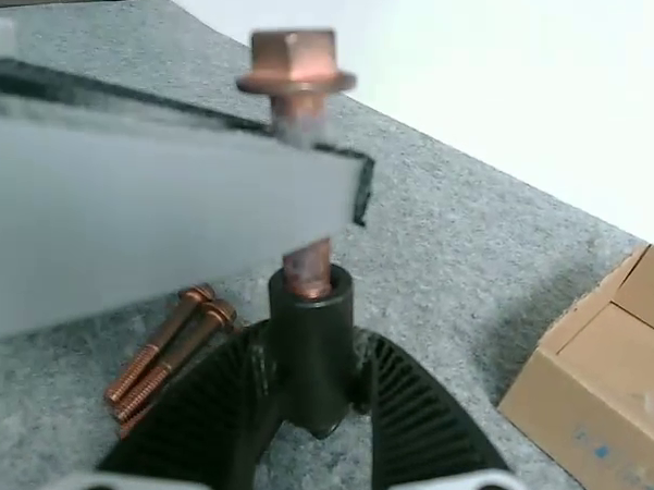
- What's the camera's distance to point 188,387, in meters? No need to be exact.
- About 0.10 meters
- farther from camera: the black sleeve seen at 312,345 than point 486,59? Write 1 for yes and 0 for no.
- 0
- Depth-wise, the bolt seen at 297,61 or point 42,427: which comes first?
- The bolt seen at 297,61
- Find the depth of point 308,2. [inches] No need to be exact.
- About 22 inches
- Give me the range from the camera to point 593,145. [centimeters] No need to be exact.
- About 42 centimeters
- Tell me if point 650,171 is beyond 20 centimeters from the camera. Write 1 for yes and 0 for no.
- 1
